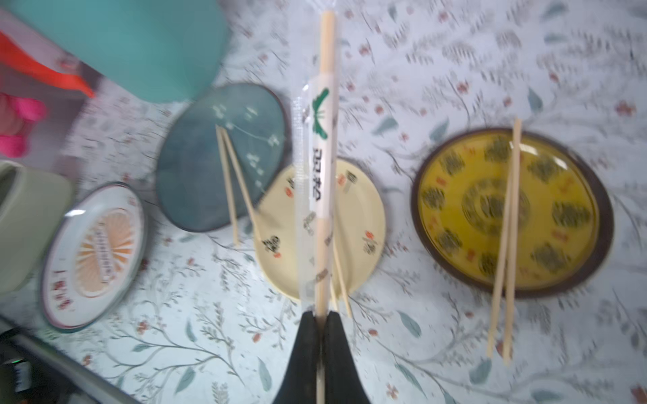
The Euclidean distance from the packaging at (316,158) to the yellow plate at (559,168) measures 24.8 cm.
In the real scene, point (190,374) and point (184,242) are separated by 14.8 cm, point to point.
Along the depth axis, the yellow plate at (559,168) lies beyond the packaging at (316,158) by 11.4 cm.
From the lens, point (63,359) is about 31.3 cm away.
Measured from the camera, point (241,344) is 25.0 cm away.
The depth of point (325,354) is 7.5 cm.
